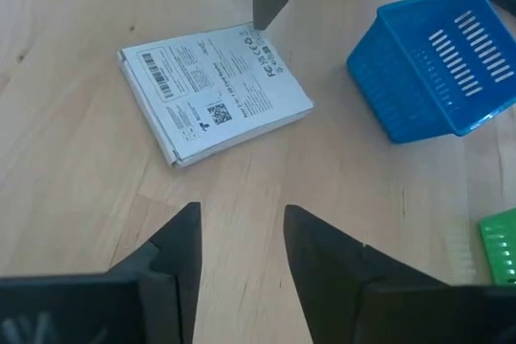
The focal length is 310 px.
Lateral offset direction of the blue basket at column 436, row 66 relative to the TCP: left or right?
Right.
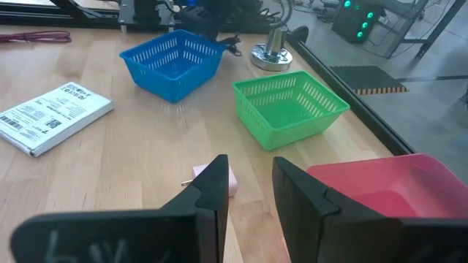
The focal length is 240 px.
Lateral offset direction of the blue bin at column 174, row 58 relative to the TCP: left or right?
Left.
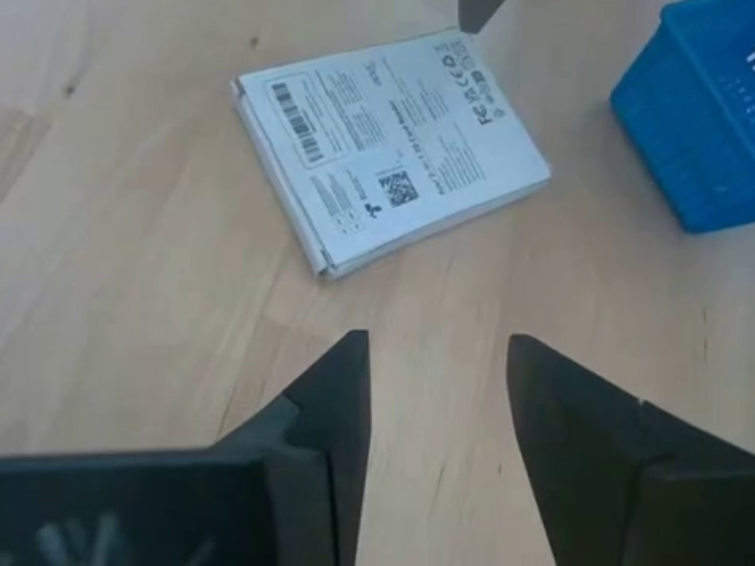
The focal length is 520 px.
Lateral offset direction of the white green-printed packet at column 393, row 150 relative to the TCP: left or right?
Left.
